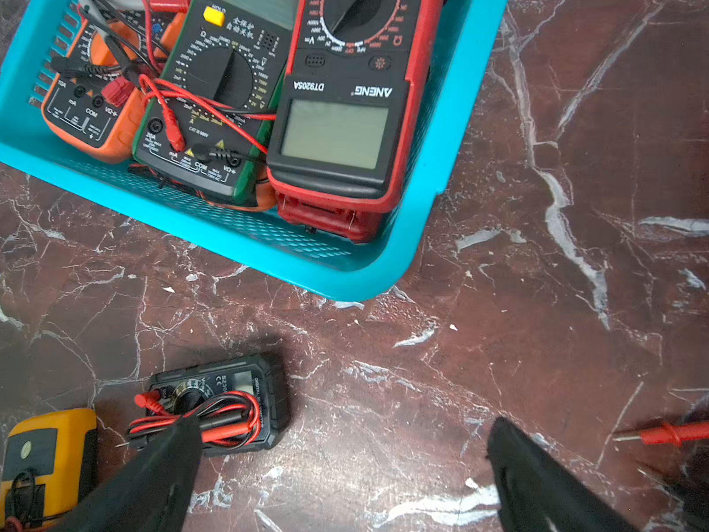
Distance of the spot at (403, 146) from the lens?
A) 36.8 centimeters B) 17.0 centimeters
B

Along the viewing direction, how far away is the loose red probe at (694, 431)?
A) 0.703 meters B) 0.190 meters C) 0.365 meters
B

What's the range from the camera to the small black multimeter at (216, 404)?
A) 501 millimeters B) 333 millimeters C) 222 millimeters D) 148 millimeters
C

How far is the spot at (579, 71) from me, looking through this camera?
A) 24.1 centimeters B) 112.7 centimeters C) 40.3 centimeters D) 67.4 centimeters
A

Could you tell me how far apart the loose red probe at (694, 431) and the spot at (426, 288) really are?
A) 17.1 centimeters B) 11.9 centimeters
A

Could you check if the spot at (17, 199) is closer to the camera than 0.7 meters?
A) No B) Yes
B

